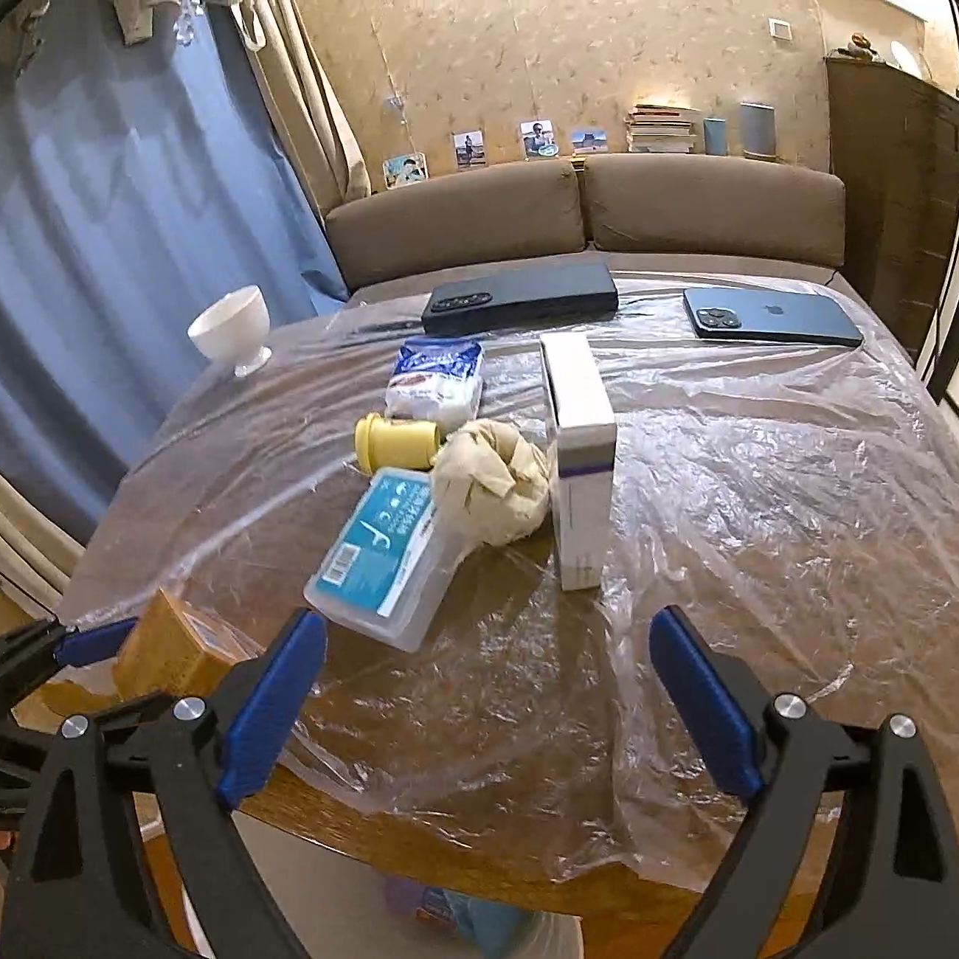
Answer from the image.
- Turned upside down by a half turn, would the image show the blue phone in its left half?
- Yes.
- Were the blue phone exchanged with an item placed at the very middle of the picture, in which direction, left or right, would the item be carried?
- Right.
